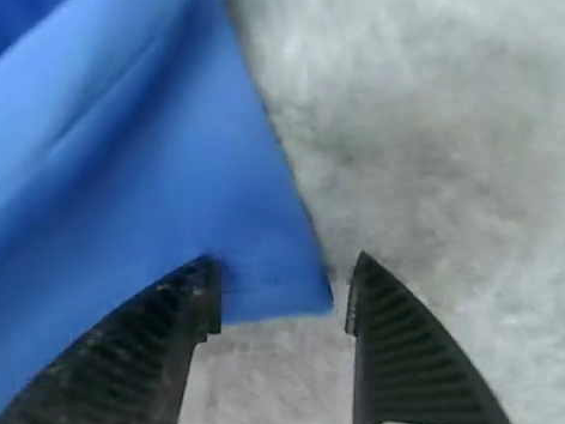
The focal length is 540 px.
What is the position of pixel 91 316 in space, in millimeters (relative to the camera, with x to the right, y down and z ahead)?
(-48, 26, 134)

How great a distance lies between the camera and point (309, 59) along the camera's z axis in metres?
0.098

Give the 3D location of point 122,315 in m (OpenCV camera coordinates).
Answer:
(-0.031, 0.020, 0.106)

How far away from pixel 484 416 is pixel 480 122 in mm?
53

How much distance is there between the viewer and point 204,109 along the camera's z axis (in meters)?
0.103

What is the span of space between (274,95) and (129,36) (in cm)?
2.8

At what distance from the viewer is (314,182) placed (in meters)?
0.114

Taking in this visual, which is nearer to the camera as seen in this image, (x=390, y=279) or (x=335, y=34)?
(x=335, y=34)

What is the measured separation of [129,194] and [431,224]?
0.217 ft

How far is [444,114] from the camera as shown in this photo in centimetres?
10.5

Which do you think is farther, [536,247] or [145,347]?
[536,247]

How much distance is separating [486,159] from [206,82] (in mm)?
58

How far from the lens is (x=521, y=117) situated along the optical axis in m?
0.106

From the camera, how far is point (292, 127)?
0.106 m

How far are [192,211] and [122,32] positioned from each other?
4.1cm

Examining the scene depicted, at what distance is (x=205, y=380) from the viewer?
15.3 centimetres

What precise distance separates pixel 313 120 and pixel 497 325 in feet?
0.249

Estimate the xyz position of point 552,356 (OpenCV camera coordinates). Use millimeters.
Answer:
(71, 38, 149)

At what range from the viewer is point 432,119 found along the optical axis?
0.106m

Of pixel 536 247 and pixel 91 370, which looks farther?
pixel 536 247

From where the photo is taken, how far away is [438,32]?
3.78 inches
